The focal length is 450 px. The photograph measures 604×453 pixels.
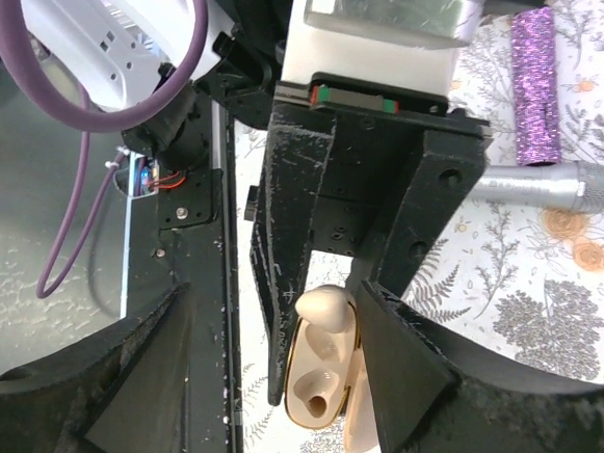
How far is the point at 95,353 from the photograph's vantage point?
0.08 meters

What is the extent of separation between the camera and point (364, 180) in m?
0.18

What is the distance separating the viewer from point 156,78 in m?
0.42

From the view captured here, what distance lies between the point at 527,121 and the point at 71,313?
0.55 m

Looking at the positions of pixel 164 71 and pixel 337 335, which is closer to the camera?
pixel 337 335

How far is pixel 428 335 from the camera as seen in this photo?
0.314 ft

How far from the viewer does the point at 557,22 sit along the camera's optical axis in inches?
20.79

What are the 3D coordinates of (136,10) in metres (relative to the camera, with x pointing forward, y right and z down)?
(0.255, -0.095, -0.124)

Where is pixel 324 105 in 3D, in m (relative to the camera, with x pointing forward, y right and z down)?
(0.151, 0.007, -0.040)

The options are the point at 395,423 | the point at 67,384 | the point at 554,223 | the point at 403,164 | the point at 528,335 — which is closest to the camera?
the point at 67,384

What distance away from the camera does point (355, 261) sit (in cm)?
21.6

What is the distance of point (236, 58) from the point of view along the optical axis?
0.847ft

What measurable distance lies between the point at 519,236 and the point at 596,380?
0.14 m

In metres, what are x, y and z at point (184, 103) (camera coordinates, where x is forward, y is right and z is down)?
(0.462, -0.122, -0.128)

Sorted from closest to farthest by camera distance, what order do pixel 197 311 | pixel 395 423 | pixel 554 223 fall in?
pixel 395 423 < pixel 554 223 < pixel 197 311

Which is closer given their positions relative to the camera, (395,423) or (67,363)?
(67,363)

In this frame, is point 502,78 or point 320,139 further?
point 502,78

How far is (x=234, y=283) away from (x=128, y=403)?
41.9 cm

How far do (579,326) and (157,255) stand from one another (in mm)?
440

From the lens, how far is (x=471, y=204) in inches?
18.64

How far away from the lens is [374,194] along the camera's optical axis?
0.19 metres

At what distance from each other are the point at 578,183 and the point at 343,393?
35.3 centimetres

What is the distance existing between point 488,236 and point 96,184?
48.4 centimetres
